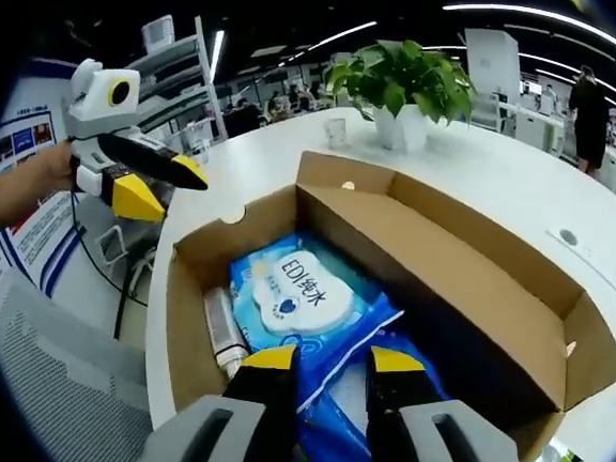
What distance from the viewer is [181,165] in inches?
7.22

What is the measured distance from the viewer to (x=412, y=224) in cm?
22.0

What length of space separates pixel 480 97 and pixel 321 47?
192.20 inches

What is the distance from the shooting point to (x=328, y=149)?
643mm

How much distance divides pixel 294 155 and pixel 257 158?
0.154m

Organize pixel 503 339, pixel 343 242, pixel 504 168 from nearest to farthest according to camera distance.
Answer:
pixel 503 339 < pixel 343 242 < pixel 504 168

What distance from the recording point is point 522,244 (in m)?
0.151

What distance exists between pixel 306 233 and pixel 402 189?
15.3cm

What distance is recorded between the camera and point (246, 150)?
0.908m

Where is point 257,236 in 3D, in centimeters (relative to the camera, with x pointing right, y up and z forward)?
(-5.7, -0.6, 25.1)

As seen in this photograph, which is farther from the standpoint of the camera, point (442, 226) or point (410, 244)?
point (442, 226)

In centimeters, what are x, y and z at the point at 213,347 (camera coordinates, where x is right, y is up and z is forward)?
(-8.7, -10.2, 17.1)

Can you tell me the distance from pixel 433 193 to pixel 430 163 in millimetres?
251

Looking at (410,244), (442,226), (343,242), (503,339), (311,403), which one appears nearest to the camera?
(503,339)

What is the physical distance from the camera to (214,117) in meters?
1.826

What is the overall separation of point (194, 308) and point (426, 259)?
8.03 inches

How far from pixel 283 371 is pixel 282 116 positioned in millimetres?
5833

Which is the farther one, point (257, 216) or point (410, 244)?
point (257, 216)

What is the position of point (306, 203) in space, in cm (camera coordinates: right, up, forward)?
(-0.2, 2.8, 23.5)

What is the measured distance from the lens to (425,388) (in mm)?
56

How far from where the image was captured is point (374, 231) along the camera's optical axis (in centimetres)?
16.3

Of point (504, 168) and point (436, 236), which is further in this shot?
point (504, 168)

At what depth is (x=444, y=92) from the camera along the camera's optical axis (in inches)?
14.50
